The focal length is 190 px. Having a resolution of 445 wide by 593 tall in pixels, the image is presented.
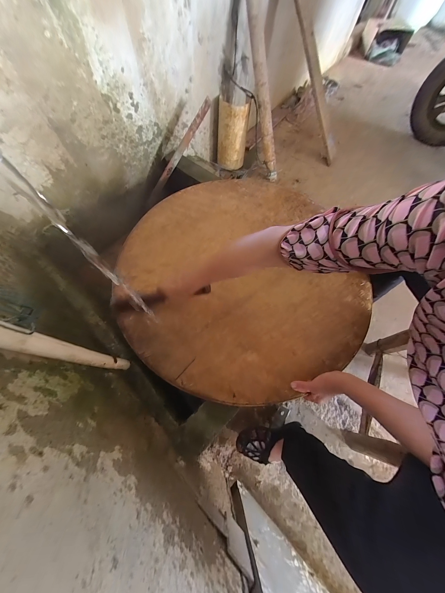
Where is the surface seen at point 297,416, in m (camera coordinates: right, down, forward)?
(0.248, 0.400, 0.640)

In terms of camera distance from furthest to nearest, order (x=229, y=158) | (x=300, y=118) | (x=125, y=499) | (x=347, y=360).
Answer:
(x=300, y=118) → (x=229, y=158) → (x=347, y=360) → (x=125, y=499)

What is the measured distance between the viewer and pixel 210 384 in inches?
17.86

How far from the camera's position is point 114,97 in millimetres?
597

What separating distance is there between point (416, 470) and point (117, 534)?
43.9 centimetres

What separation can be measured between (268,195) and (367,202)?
3.547 ft

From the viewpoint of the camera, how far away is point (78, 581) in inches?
4.91

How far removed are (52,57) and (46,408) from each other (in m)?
0.768

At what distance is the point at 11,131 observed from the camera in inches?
18.80

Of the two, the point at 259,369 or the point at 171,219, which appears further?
the point at 171,219

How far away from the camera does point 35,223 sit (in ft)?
2.031

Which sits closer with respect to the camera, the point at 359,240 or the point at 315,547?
the point at 359,240

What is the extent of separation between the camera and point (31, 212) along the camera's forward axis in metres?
0.594

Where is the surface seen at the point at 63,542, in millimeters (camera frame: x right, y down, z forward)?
(-110, 170, 133)

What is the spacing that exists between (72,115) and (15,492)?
82.0 cm

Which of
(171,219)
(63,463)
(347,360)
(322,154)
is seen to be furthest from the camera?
(322,154)

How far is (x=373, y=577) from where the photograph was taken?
0.236 meters

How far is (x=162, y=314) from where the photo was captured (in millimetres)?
515

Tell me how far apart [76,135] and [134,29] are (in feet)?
1.107

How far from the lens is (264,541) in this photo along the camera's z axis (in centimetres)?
38.8

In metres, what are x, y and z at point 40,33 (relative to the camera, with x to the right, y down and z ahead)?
(-0.407, -0.588, 0.430)

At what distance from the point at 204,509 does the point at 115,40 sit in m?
1.102

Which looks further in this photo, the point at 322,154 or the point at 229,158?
the point at 322,154
